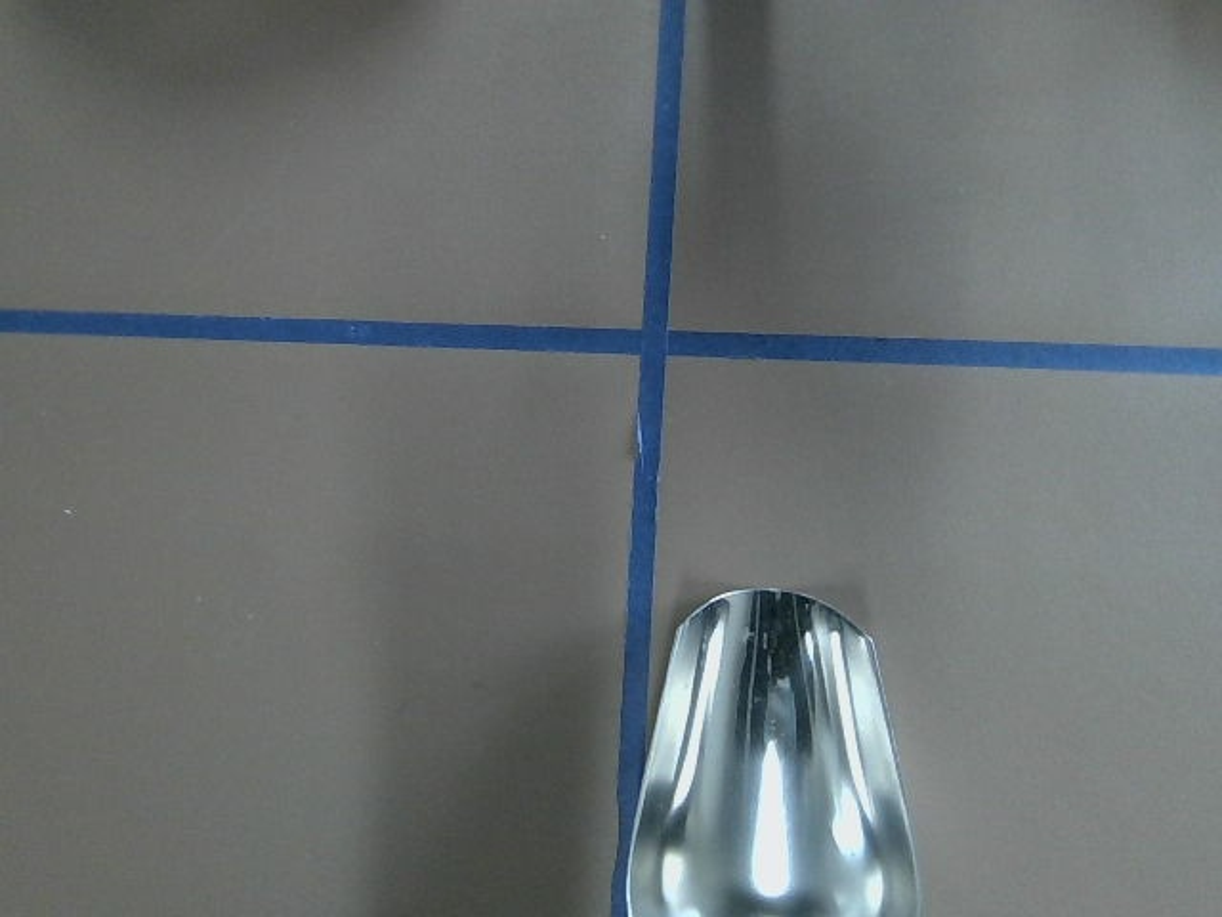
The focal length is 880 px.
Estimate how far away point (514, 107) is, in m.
0.360
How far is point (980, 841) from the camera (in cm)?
33.1
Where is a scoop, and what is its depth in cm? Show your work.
Location: (774, 765)
Endpoints: (650, 753), (896, 753)
Size in the image = 896 - 650 = 246 px
Actual size ≈ 8.8 cm
Distance = focal length · actual size / size in the image = 880 · 8.8 / 246 = 31.5 cm
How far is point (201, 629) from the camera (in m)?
0.363
